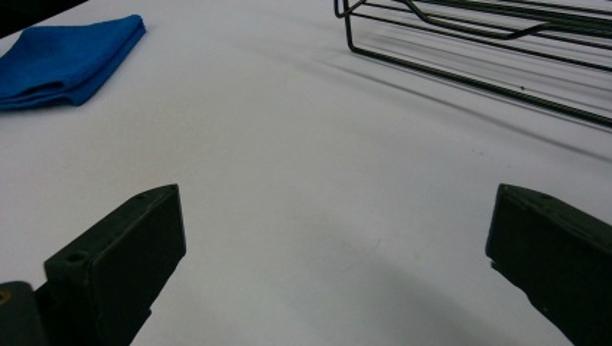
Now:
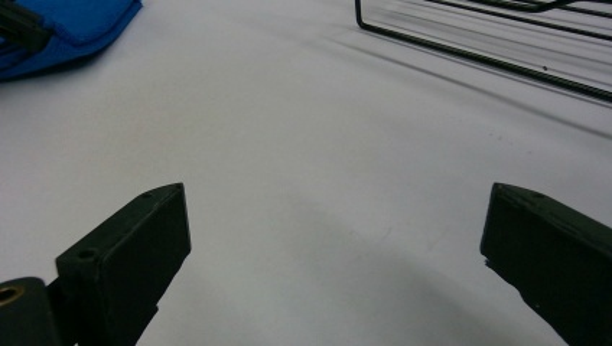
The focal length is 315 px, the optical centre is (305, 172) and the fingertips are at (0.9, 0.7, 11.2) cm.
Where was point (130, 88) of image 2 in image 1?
[133, 110]
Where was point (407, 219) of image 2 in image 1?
[396, 231]
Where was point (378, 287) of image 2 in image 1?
[369, 295]
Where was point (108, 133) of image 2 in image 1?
[111, 152]
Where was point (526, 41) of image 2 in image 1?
[504, 63]
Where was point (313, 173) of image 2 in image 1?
[308, 188]
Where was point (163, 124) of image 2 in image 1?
[164, 143]
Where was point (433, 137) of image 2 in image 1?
[420, 153]
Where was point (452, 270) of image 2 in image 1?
[439, 279]
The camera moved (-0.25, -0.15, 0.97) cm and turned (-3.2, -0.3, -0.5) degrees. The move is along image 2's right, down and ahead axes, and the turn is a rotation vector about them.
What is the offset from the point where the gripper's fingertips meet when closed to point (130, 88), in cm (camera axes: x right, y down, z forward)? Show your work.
Match in image 1: (133, 110)
Lens distortion: small
Without the rotation = (133, 110) rotated by (3.2, 0.3, 0.5) degrees = (134, 90)
Shift in x = 134 − 130 = 4 px, too small to triangulate
Depth by eye ≈ 26.1 cm
Right of the camera = (x − centre x) × depth / focal length = (130 − 305) × 26.1 / 315 = -14.5 cm
Down from the camera = (y − centre y) × depth / focal length = (88 − 172) × 26.1 / 315 = -7.0 cm
From the fingertips = (right, down, depth) − fingertips = (-14.5, -7.0, 26.1) − (0.9, 0.7, 11.2) = (-15.4, -7.7, 14.9) cm
If I closed now, would that point be between the fingertips? no
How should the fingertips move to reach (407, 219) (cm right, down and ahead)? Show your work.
Match in image 1: (396, 231)
Lens distortion: small, but the point shifts too little to triangulate reliably
Depth by eye ≈ 14.8 cm
Right of the camera = (x − centre x) × depth / focal length = (407 − 305) × 14.8 / 315 = 4.8 cm
Down from the camera = (y − centre y) × depth / focal length = (219 − 172) × 14.8 / 315 = 2.2 cm
From the fingertips = (right, down, depth) − fingertips = (4.8, 2.2, 14.8) − (0.9, 0.7, 11.2) = (3.9, 1.5, 3.6) cm
If I closed now, would that point be between the fingertips? no
